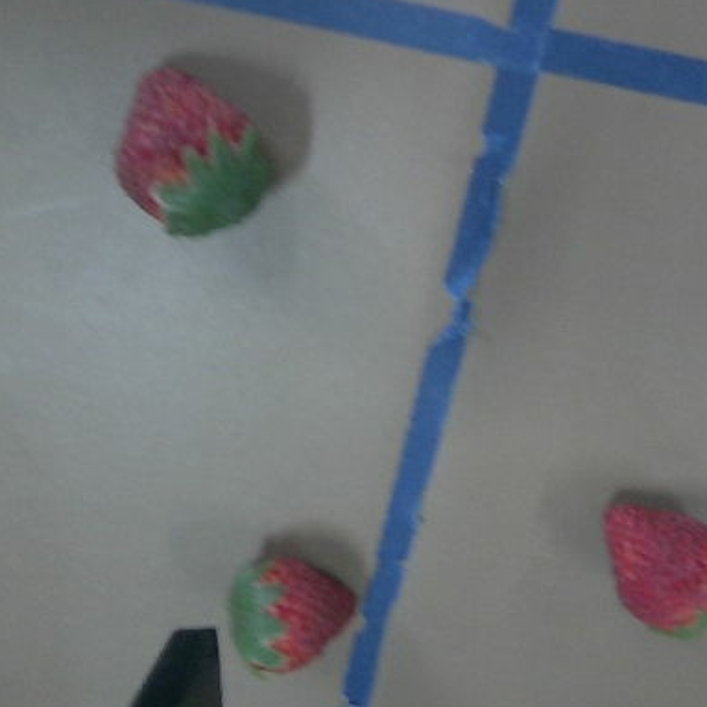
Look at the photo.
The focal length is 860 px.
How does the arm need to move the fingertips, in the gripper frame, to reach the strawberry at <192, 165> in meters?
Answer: left: 0.058, up: 0.091, forward: 0.026
